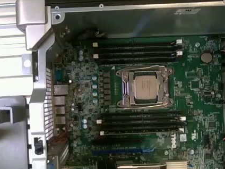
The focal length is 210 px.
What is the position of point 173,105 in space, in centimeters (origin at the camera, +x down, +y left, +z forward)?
(3.9, -11.1, 39.2)

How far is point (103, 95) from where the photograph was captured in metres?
0.383

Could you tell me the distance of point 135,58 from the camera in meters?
0.392

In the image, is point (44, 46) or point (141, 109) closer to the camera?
point (44, 46)

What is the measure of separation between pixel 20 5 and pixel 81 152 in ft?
0.854

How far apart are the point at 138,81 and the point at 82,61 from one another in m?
0.108

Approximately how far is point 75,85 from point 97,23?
12.6 cm

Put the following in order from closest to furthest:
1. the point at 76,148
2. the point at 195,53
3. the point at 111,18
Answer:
the point at 111,18, the point at 76,148, the point at 195,53

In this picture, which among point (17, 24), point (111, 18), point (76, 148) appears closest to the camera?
point (17, 24)

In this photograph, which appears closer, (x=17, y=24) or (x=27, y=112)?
(x=17, y=24)

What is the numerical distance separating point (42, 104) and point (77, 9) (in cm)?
11.3

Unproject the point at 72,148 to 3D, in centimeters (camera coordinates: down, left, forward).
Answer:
(11.9, 7.4, 37.2)

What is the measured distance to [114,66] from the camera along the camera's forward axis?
389 mm

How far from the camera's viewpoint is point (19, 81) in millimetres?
393

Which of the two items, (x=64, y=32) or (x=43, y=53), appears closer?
(x=43, y=53)

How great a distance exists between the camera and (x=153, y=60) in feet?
1.291

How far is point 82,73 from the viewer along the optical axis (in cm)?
38.4

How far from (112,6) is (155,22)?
0.096m

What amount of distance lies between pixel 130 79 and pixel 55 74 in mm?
134

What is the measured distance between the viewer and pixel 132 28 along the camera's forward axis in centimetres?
35.6

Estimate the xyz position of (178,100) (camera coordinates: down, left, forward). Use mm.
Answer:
(30, -119, 393)

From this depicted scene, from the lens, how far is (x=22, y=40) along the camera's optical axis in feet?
1.310

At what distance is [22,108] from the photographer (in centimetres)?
38.7
